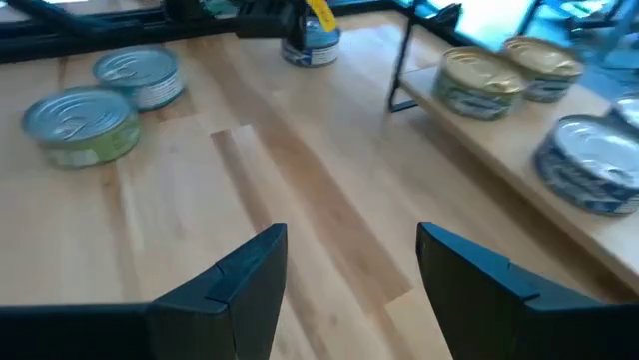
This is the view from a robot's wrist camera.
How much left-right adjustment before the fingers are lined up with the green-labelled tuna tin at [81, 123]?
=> 8.9 in left
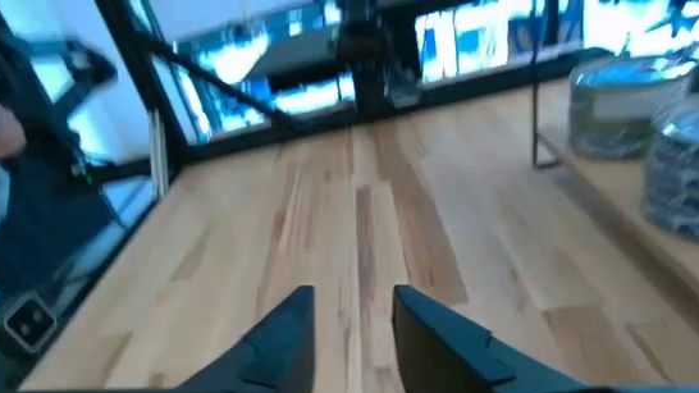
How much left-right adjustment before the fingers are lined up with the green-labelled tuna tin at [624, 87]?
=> 8.9 in right
